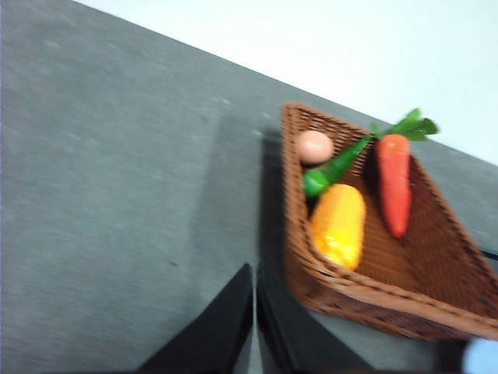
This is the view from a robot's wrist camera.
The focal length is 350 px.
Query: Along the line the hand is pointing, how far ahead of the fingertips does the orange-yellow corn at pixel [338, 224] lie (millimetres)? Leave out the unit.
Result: 149
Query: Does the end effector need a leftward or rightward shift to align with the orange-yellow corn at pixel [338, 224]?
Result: right
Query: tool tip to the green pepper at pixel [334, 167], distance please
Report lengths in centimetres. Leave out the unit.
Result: 30.8
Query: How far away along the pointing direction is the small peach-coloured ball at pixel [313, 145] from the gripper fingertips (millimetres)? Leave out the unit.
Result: 316
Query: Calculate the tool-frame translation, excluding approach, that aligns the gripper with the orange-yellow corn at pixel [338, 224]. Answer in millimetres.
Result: right by 66, down by 56
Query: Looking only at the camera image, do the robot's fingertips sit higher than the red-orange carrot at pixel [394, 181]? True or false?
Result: false
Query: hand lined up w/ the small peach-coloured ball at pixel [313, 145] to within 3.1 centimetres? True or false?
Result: false
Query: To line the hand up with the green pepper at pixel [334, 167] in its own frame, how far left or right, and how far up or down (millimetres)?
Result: right by 91, down by 51
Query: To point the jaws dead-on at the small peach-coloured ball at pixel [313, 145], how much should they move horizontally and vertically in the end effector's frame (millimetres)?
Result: right by 70, down by 32
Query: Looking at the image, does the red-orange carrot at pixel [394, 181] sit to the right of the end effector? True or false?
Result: true
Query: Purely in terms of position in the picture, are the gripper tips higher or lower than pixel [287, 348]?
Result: higher
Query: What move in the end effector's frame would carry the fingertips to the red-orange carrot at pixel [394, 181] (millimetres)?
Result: right by 166, down by 71, forward by 294
